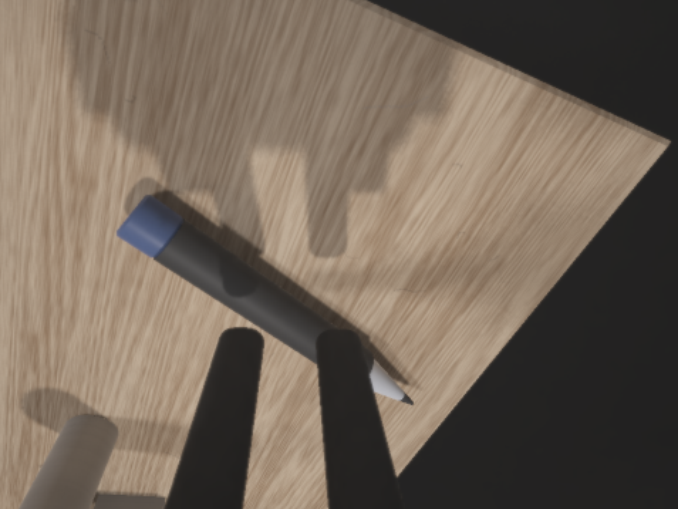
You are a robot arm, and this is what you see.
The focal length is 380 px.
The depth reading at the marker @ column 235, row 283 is 124mm.
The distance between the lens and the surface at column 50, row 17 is 89mm.
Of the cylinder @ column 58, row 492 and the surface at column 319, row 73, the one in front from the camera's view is the surface at column 319, row 73.
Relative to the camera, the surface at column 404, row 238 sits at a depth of 141mm.
